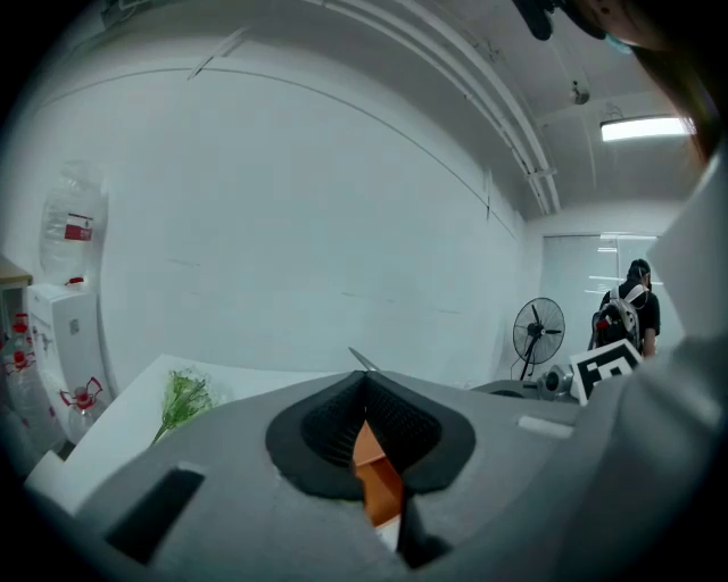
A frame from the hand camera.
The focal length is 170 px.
camera to the spot at (420, 333) distance pls
Roughly is fine. Write numbers in words.
Answer: One hundred eight centimetres
Would you say the spot at (443, 231) is behind the spot at (499, 232), depth-wise, from the camera's view?
Answer: No
Distance, the spot at (258, 181) to the spot at (421, 209)? Roughly is fine. Write numbers in words.
Answer: Ninety centimetres
Less than 100 centimetres from the camera: is that where the spot at (258, 181) is?
Answer: Yes
What distance is the spot at (421, 209) from the camera at? Roughly is fine. Write numbers in words.
Answer: One hundred centimetres
